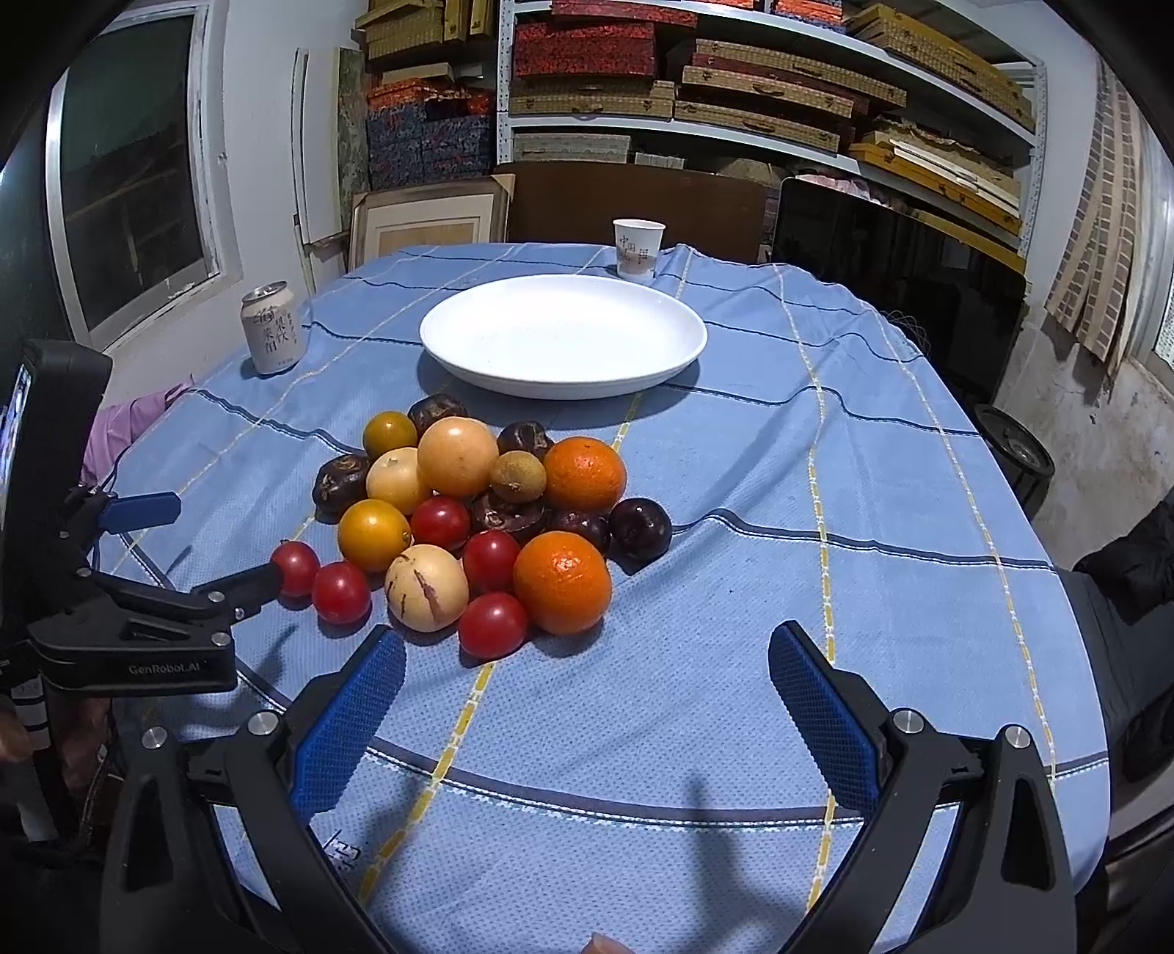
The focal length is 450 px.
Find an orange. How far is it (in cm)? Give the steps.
Pixel: (560, 574)
Edge pixels: (535, 538), (591, 625)
Apparent size = √((591 - 535)² + (625 - 538)²) = 103 px
Physical size ≈ 4.3 cm
Depth = focal length × physical size / apparent size = 450 × 4.3 / 103 = 18.8 cm
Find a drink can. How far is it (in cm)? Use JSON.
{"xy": [275, 336], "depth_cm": 35.4}
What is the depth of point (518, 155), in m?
1.19
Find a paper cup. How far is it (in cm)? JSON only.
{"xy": [637, 236], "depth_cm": 53.6}
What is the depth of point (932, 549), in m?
0.24
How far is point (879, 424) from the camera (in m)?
0.34
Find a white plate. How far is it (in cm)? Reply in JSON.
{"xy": [536, 336], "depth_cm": 41.0}
